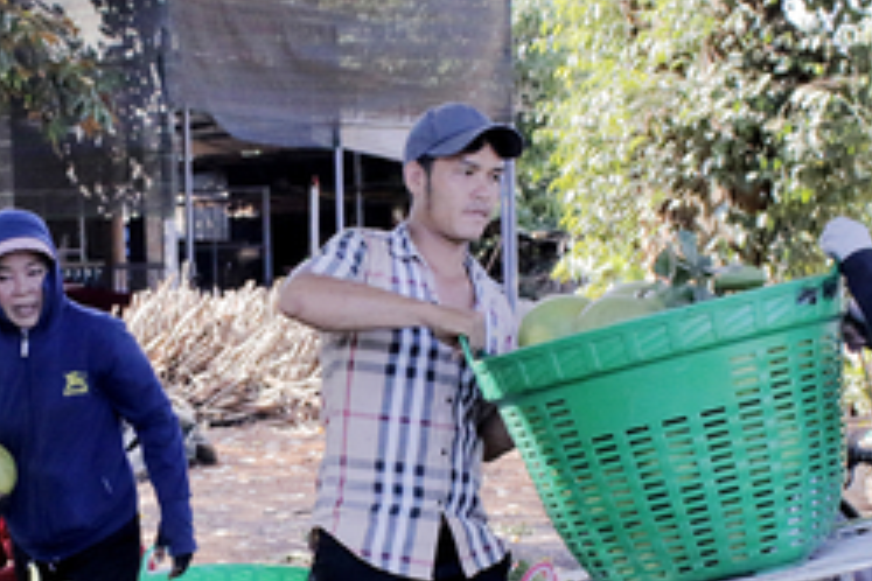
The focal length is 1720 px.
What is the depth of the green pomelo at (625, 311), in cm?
318.3
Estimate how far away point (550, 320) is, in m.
3.307
